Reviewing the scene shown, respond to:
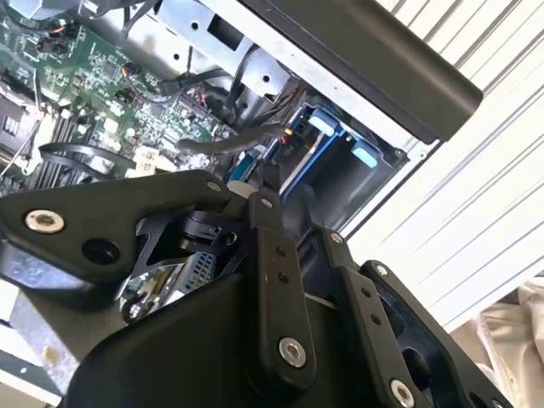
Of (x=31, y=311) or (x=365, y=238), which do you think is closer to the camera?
(x=31, y=311)

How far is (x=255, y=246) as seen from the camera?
9.0 centimetres

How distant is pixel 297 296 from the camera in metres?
0.078

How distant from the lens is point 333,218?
25.3cm

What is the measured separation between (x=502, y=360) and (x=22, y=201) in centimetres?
78.0

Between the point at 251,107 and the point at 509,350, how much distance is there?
27.29 inches

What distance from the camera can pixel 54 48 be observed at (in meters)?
0.325

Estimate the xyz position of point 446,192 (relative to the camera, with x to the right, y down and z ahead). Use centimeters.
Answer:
(19.6, -1.2, 37.2)

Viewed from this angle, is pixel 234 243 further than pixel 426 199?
No

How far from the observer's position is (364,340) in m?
0.074

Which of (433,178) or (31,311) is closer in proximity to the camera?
(31,311)

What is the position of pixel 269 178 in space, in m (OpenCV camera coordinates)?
(0.000, -0.010, 0.137)

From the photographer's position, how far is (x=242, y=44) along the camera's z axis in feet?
0.772

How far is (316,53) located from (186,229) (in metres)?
0.116

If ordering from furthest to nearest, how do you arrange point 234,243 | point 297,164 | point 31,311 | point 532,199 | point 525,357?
point 525,357 > point 532,199 > point 297,164 > point 234,243 > point 31,311

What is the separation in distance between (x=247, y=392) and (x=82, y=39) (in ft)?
1.217

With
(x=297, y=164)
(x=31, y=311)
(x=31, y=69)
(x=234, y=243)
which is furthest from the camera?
(x=31, y=69)

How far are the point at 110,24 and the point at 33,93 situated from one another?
0.365ft

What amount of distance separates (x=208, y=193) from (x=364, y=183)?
16.3 centimetres

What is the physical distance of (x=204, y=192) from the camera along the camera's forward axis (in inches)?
4.19

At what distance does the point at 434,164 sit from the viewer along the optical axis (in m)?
0.360

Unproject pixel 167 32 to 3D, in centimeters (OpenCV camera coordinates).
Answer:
(-10.0, -16.5, 32.2)

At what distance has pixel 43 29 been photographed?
0.313 m
